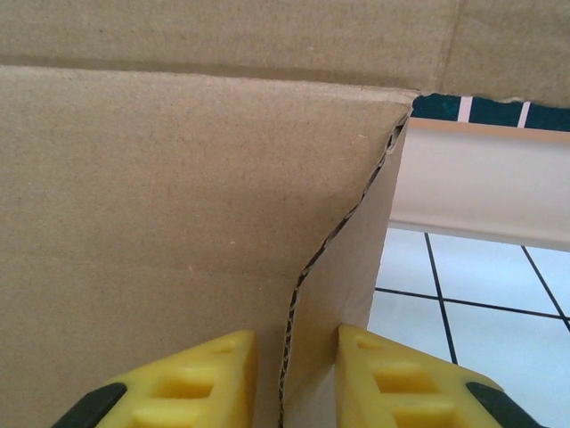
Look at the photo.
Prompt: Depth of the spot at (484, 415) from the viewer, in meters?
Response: About 0.054 m

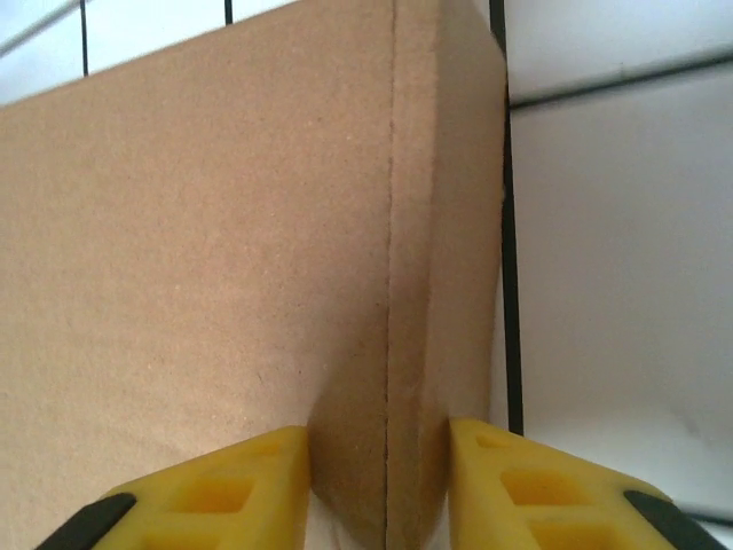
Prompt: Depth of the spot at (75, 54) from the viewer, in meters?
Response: About 0.224 m

